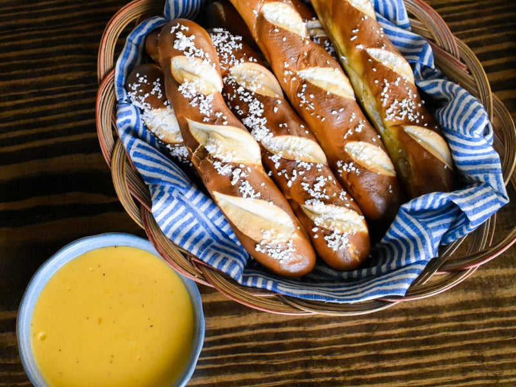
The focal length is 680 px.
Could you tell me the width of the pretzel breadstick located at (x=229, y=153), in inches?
Around 1.6 in
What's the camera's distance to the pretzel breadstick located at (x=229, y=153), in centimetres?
Around 42.0 cm
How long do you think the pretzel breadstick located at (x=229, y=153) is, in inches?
Around 6.9 in
